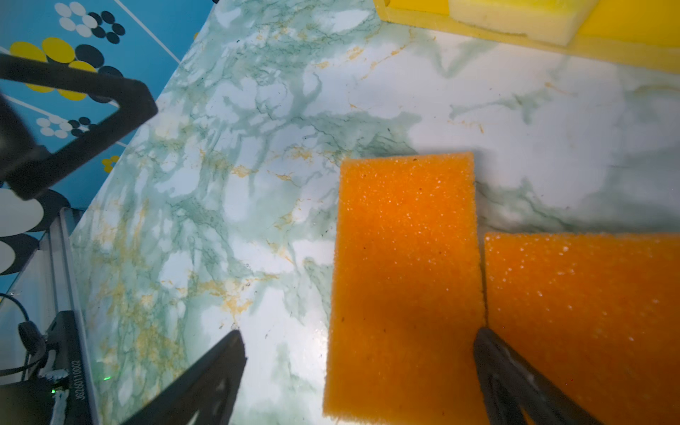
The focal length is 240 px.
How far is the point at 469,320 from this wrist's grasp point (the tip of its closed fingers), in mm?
52

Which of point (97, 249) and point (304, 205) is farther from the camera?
point (97, 249)

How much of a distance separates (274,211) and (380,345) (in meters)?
0.128

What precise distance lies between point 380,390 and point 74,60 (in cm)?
54.9

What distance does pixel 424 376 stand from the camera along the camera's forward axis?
102 millimetres

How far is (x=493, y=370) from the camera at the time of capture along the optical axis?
0.263 ft

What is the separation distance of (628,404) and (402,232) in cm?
9.3

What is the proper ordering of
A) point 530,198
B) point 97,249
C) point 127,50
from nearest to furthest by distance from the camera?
point 530,198, point 97,249, point 127,50

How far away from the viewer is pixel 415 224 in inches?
4.81

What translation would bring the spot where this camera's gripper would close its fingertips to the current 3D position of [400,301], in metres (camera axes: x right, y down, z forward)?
(0.023, -0.009, 0.019)

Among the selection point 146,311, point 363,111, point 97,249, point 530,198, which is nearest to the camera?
point 530,198

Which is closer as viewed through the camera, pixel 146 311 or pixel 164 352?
pixel 164 352

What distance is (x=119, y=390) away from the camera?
8.52 inches

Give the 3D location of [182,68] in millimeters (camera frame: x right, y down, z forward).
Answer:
(-261, -203, 369)

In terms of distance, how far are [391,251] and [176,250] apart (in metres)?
0.230

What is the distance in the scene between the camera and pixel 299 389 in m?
0.147

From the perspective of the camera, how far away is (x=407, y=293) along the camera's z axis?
0.114 metres

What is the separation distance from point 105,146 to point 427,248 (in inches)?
6.97

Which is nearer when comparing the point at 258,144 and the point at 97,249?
the point at 258,144

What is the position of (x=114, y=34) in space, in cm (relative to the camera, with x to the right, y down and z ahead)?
(-35.8, -24.5, 36.0)

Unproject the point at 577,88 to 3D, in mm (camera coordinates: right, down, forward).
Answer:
(121, -60, 127)

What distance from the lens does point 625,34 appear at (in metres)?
0.114

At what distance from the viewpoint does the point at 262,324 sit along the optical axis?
171 mm

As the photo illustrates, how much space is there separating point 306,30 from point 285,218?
188 mm

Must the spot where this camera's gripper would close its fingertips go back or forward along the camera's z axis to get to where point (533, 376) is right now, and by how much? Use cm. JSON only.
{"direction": "back", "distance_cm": 2.8}

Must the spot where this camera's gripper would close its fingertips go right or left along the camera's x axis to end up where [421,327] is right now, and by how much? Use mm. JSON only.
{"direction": "right", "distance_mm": 32}

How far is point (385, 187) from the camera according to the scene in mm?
133
